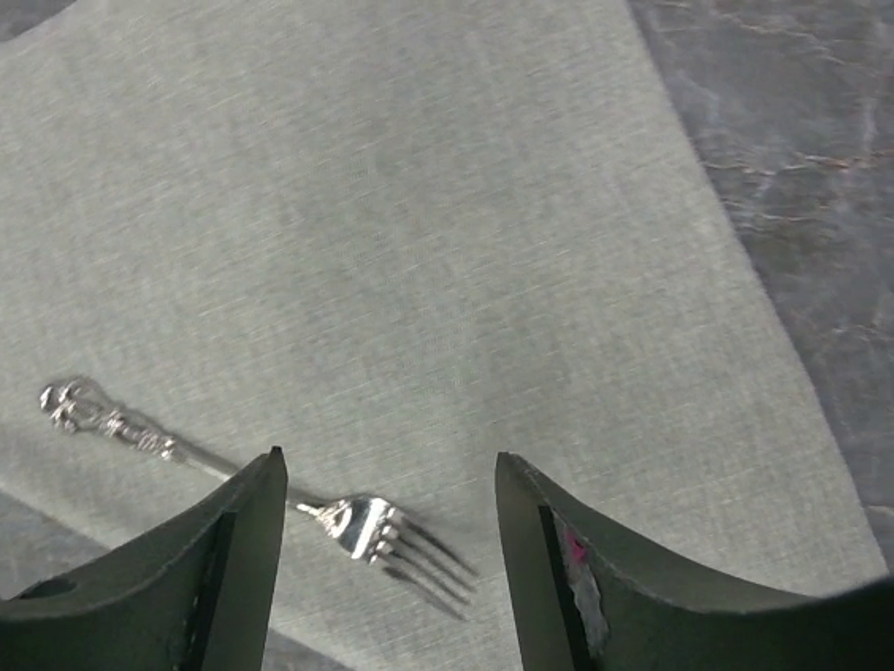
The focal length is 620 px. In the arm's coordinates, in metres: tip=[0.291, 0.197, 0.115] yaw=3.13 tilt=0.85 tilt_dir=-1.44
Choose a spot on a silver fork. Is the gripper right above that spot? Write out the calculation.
Silver fork: pixel (378, 535)
Going straight down, the gripper lands at: (432, 426)
Offset right in the image ≈ -0.022 m
Offset up in the image ≈ -0.045 m
Image right, in the arm's axes = (cos(yaw), sin(yaw)) = (cos(3.13), sin(3.13)) = (-1.000, 0.012)
Image up, in the arm's axes = (-sin(yaw), cos(yaw)) = (-0.012, -1.000)
Move = offset right × image right + offset up × image up = -0.022 × (-1.000, 0.012) + (-0.045) × (-0.012, -1.000) = (0.023, 0.045) m
Target = tip + move = (0.291, 0.197) + (0.023, 0.045) = (0.314, 0.242) m
Length of the move = √(0.023² + 0.045²) = 0.051 m
Lined up (within 0.02 m)? 0.051 ≥ 0.02, so no
